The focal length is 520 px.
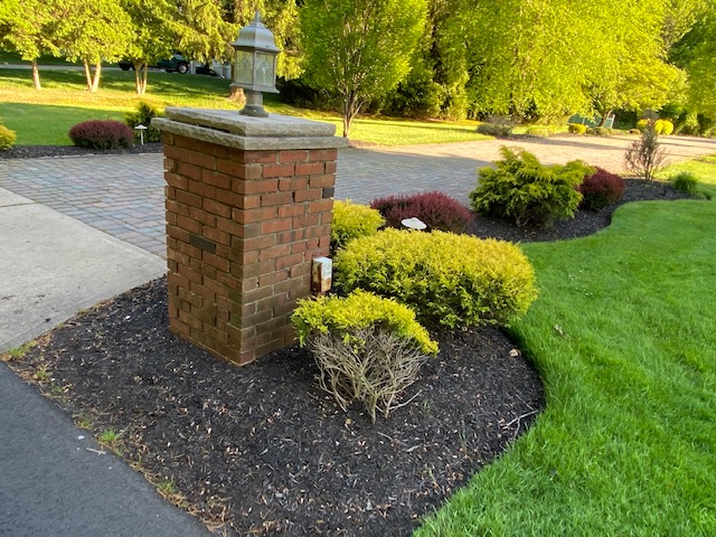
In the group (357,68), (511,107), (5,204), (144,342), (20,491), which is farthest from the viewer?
(511,107)

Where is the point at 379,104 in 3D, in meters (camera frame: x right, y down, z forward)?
(1.12, -8.41, 26.70)

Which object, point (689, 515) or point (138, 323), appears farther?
point (138, 323)

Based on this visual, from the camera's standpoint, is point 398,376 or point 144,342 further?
point 144,342

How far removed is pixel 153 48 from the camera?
66.1ft

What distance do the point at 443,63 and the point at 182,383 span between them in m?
27.0

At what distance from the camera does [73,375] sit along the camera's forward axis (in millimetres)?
2787

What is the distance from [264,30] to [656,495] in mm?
2877

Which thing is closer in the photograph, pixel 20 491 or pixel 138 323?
pixel 20 491

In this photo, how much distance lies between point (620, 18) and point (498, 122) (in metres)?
6.73

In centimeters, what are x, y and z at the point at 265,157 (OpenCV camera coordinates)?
(-45, -55, 256)

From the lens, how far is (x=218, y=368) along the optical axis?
2.83 m

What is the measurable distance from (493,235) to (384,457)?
14.5ft

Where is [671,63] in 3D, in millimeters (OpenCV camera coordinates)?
(24898, -16288, 41281)

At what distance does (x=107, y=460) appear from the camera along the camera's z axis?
225 centimetres

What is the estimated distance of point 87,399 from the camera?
2.61 metres

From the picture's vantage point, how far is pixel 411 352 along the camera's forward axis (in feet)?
9.41

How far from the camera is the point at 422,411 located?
2709 mm

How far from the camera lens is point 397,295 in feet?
10.4

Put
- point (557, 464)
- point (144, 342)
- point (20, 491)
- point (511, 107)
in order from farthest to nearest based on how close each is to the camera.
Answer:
point (511, 107) → point (144, 342) → point (557, 464) → point (20, 491)

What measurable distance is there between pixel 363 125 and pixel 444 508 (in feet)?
66.2

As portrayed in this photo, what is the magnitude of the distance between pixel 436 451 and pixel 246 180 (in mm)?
1586

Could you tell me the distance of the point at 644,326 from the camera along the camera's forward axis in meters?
4.09
